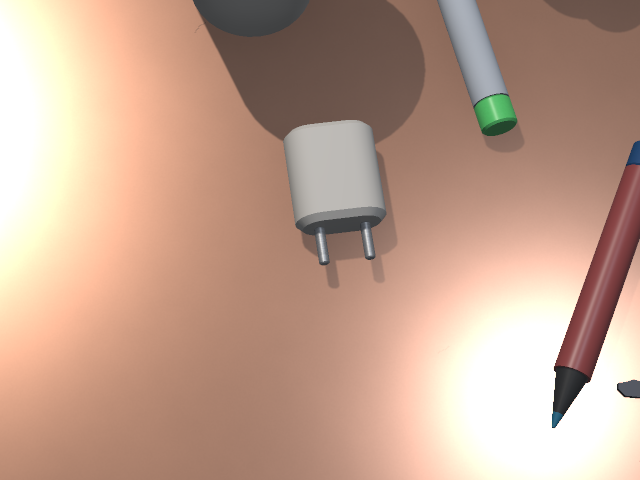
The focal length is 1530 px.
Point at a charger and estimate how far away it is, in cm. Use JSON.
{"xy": [335, 182], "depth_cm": 62.3}
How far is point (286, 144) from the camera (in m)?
0.64
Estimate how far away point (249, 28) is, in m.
0.66
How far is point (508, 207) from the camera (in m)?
0.65
